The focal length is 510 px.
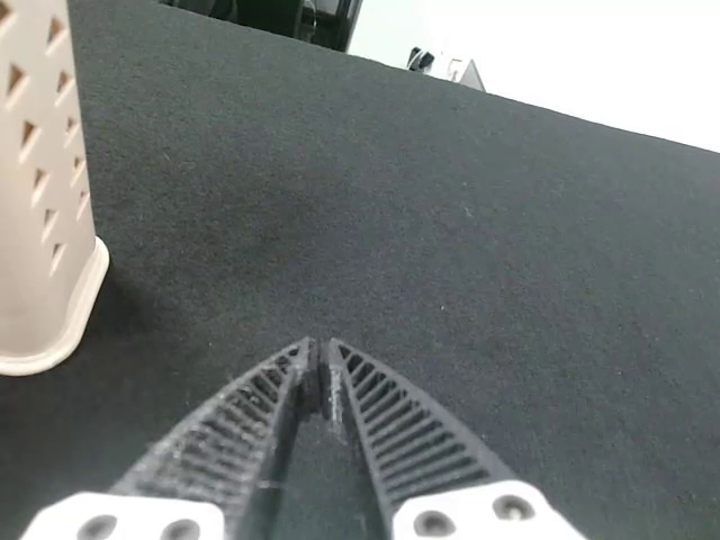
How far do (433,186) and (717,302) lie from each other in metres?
0.20

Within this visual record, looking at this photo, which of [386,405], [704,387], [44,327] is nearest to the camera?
[386,405]

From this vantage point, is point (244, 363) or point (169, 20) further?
point (169, 20)

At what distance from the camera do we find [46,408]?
190mm

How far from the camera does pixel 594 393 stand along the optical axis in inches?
10.12

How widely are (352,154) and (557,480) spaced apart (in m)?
0.22

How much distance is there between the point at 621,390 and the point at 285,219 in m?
0.20

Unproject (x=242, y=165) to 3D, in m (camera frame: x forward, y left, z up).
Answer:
(0.300, 0.066, 0.058)

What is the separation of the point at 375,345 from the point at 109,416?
11.4 cm

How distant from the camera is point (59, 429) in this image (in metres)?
0.19

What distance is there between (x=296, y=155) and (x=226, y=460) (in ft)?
0.82

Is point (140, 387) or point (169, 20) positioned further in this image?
point (169, 20)

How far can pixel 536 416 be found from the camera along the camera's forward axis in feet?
0.79

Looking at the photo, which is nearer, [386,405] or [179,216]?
[386,405]

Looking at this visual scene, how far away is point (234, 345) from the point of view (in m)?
0.23

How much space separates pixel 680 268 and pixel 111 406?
35.4 cm

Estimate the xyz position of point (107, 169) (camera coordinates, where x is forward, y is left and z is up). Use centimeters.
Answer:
(27.2, 13.1, 5.0)

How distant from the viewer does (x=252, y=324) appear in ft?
0.77

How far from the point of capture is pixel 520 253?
0.31 meters

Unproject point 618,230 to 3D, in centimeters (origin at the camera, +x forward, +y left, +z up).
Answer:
(36.3, -18.7, 2.4)

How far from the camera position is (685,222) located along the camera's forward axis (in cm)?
39.7

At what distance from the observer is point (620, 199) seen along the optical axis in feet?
1.29

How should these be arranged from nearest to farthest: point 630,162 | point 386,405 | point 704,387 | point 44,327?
1. point 386,405
2. point 44,327
3. point 704,387
4. point 630,162
